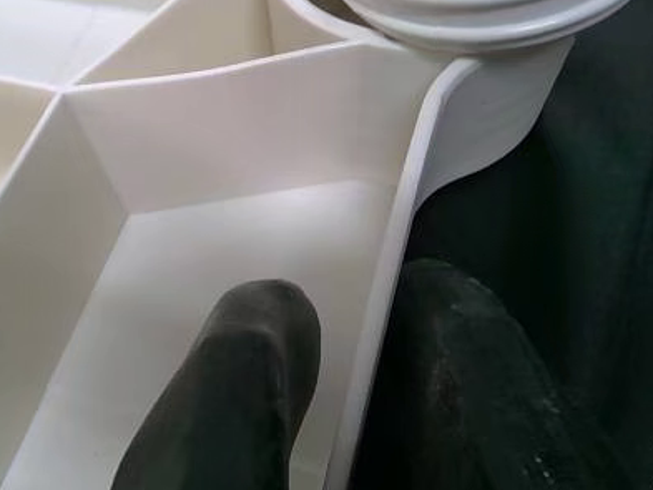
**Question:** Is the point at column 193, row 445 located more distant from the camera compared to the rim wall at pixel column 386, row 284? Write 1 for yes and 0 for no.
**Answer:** 0

